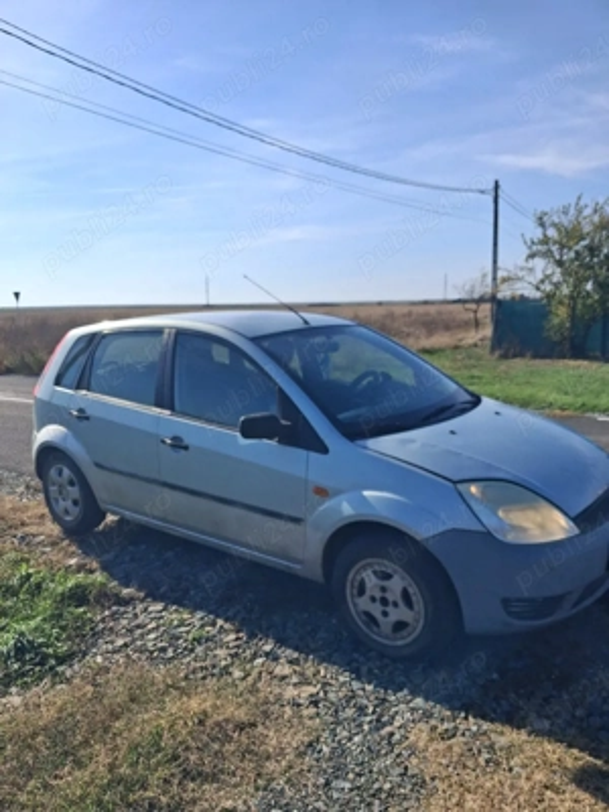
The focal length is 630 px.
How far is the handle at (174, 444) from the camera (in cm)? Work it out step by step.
Edge pixels: (160, 441), (188, 445)
Real span ~ 15.3 cm
Span in the image = sqrt((188 - 160)**2 + (445 - 441)**2) = 28 px
Depth = focal length * real span / span in the image = 630 * 15.3 / 28 = 344.2 cm
